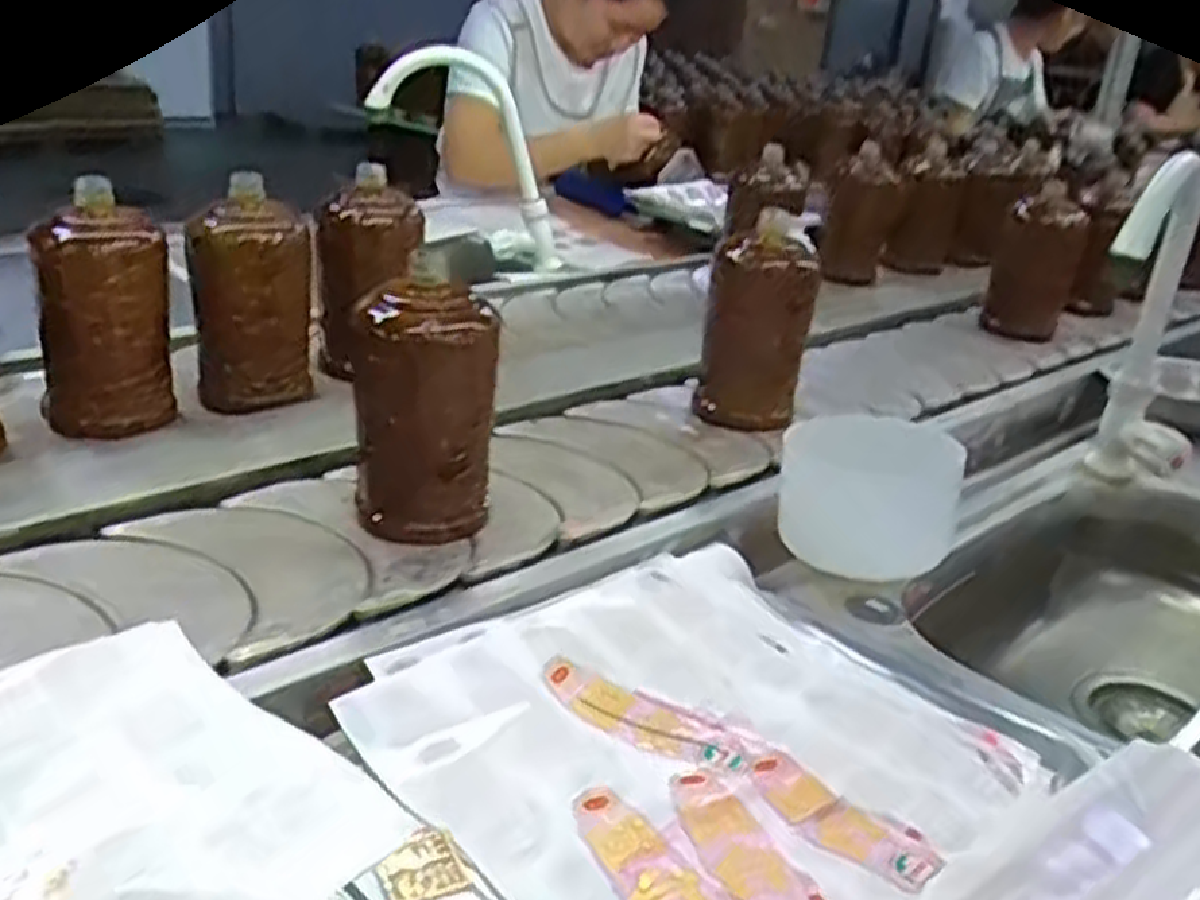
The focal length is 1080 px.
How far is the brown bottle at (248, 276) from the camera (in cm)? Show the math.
Endpoints: (238, 170), (262, 410)
True span ≈ 19.3 cm
Apparent span = sqrt((262 - 238)^2 + (410 - 170)^2) = 241 px
Distance = focal length * true span / apparent span = 1080 * 19.3 / 241 = 86.5 cm
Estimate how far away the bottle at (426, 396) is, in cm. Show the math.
Endpoints: (426, 247), (426, 545)
True span ≈ 19.4 cm
Apparent span = 545 - 247 = 298 px
Distance = focal length * true span / apparent span = 1080 * 19.4 / 298 = 70.3 cm
